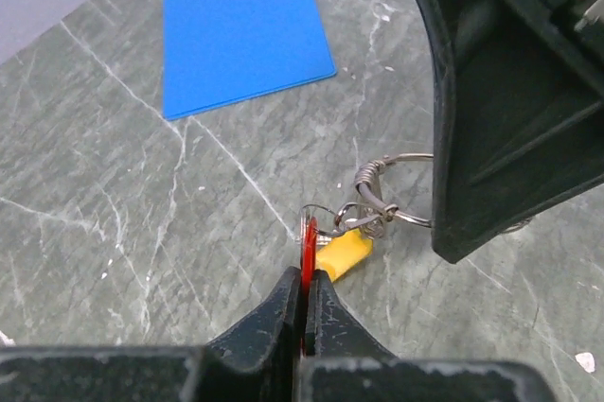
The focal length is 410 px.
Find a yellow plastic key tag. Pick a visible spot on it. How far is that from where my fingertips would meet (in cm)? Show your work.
Where the fingertips would meet: pixel (309, 274), depth ≈ 14.9 cm
Yellow plastic key tag: pixel (348, 248), depth ≈ 25.1 cm
Forward = object depth − fingertip depth = 25.1 − 14.9 = 10.2 cm
Right of the fingertips ≈ 2.0 cm
Down from the fingertips ≈ -0.4 cm
Straight-line distance = √(forward² + right² + down²) = √(10.2² + 2.0² + (-0.4)²) = 10.4 cm
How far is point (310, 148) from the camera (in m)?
0.319
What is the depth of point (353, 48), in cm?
37.5
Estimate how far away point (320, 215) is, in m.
0.284
